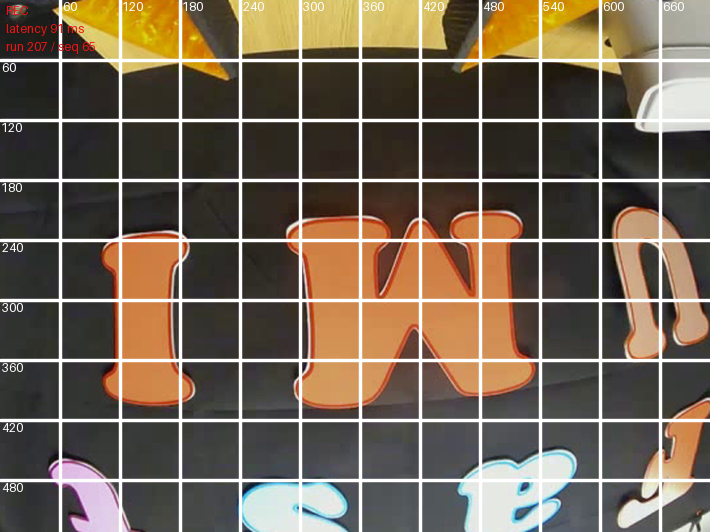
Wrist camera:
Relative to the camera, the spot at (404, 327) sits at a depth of 58.5 centimetres.
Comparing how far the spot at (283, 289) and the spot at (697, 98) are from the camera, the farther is the spot at (283, 289).
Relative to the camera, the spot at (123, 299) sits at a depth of 57.7 centimetres.
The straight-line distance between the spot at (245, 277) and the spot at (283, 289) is 5.9 centimetres.
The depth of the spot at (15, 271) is 56.9 centimetres.
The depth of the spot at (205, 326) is 58.1 centimetres.
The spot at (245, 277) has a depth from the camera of 58.7 centimetres.
